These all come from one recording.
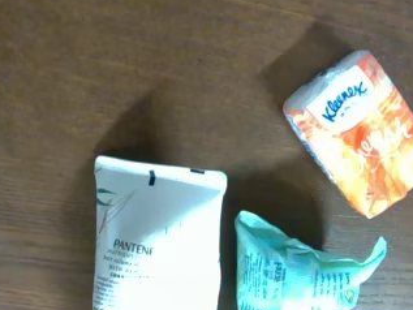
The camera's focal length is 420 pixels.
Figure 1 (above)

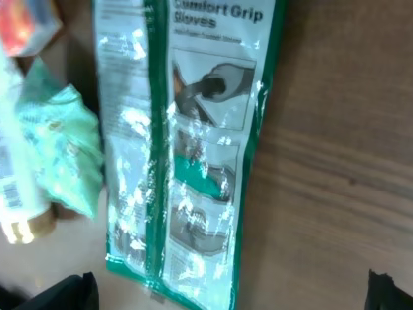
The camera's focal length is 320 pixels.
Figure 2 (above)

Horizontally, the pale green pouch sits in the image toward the left.
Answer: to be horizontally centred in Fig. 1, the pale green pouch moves left.
